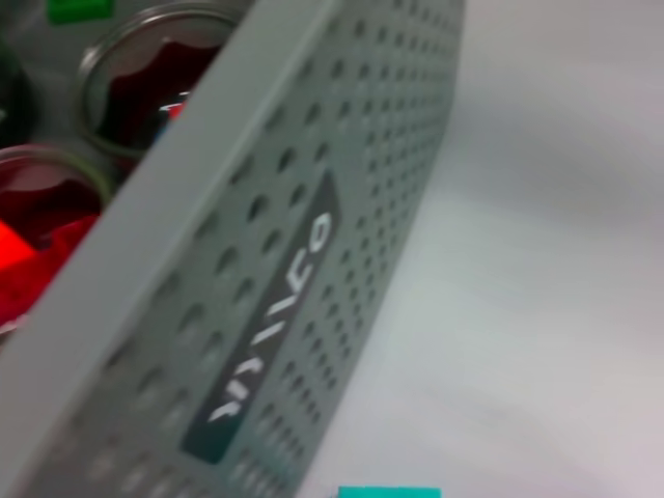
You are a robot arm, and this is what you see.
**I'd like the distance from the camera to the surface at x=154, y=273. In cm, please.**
Around 6.6 cm.

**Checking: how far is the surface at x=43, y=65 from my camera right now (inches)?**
The camera is 12.1 in from the surface at x=43, y=65.

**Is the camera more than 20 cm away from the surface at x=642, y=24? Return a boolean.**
True

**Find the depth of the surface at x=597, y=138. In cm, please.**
It's roughly 25.0 cm from the lens.

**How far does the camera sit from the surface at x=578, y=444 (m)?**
Depth: 0.198 m.

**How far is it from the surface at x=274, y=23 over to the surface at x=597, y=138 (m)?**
The distance is about 0.204 m.

